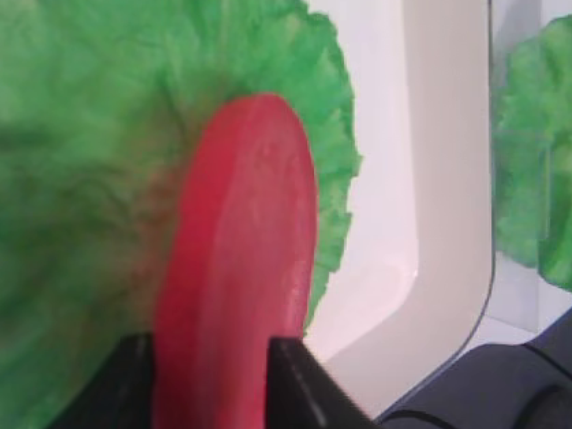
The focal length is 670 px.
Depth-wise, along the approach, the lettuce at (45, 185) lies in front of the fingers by 1.8 centimetres.
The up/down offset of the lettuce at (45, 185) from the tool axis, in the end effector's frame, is 2.8 centimetres up.
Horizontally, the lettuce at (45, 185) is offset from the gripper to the left.
